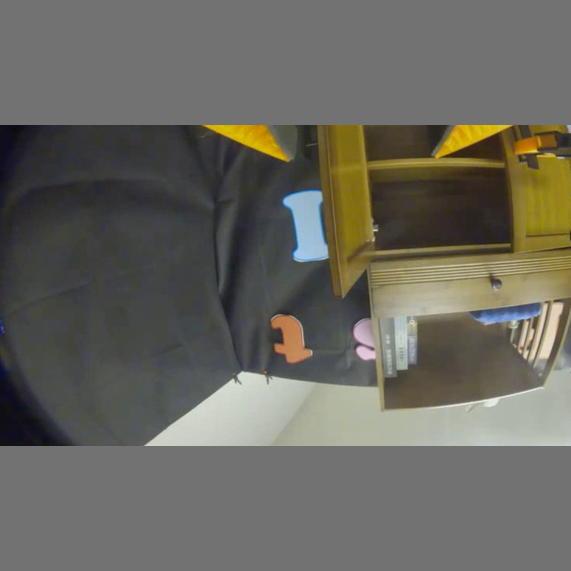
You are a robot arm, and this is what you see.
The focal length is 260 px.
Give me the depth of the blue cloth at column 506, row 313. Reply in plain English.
Relative to the camera, the blue cloth at column 506, row 313 sits at a depth of 43.6cm.
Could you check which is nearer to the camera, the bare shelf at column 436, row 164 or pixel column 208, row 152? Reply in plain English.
In the comparison between the bare shelf at column 436, row 164 and pixel column 208, row 152, the closer to the camera is the bare shelf at column 436, row 164.
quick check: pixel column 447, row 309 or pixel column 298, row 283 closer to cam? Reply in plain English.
Comparing how far pixel column 447, row 309 and pixel column 298, row 283 are from the camera, the nearer is pixel column 447, row 309.
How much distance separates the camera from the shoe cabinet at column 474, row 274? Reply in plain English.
The distance between the lens and the shoe cabinet at column 474, row 274 is 42.5cm.
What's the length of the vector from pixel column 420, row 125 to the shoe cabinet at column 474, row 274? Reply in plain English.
Taking depth into account, pixel column 420, row 125 and the shoe cabinet at column 474, row 274 are 65.7cm apart.
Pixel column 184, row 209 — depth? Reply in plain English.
From where the picture was taken, pixel column 184, row 209 is about 95.8cm away.
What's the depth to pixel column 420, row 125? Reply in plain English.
From where the picture was taken, pixel column 420, row 125 is about 61.0cm away.
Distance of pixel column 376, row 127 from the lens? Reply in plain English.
The depth of pixel column 376, row 127 is 67.9cm.
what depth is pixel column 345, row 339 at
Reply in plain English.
The depth at pixel column 345, row 339 is 109.3cm.
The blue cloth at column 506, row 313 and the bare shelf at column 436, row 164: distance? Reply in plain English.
The real-world distance between the blue cloth at column 506, row 313 and the bare shelf at column 436, row 164 is approximately 46.5cm.
